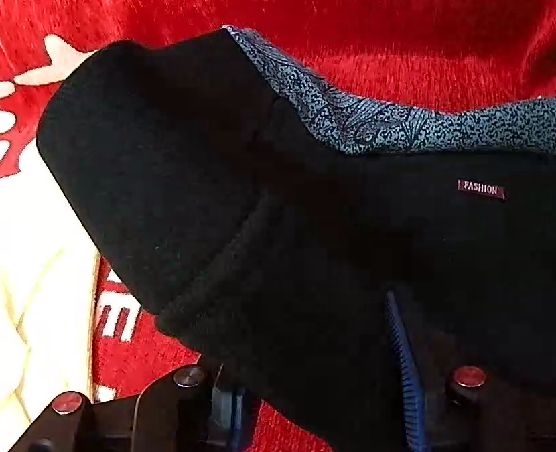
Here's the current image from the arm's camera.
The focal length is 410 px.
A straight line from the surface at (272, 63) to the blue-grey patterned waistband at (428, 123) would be eight centimetres long.
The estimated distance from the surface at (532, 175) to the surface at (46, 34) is forty centimetres.
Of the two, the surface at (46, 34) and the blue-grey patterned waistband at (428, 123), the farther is the surface at (46, 34).
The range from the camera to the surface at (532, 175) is sixteen centimetres.
